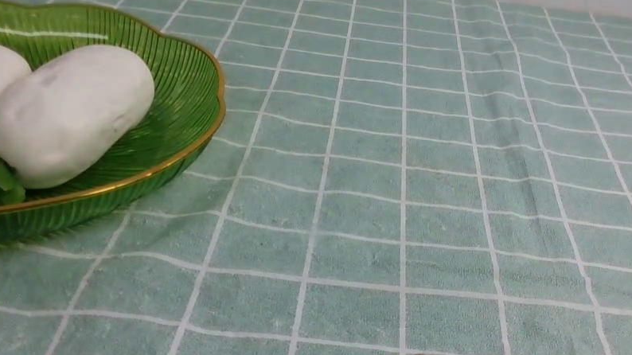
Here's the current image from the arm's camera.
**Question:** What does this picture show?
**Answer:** It shows a gold-rimmed green dish holding whitish oblong items, set on a green cloth with white grid lines.

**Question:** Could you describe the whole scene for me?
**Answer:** A table is covered with a pale green cloth patterned with a grid of white lines. At the left edge, partly out of view, is a glossy green dish with a gold rim and ridged, leaf-like lines. It holds smooth, whitish oblong items and a bit of something green.

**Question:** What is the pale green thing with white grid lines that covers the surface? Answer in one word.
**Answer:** Tablecloth

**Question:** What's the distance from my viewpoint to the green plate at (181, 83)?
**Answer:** 460 mm, roughly.

